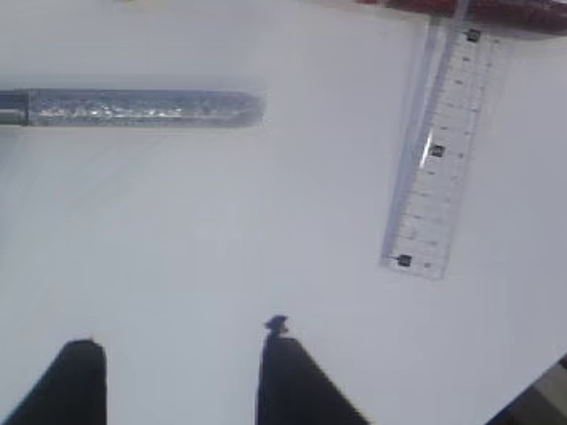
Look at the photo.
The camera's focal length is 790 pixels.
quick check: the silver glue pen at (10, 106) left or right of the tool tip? Left
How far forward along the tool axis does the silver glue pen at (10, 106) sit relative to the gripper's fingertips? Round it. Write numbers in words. Twenty centimetres
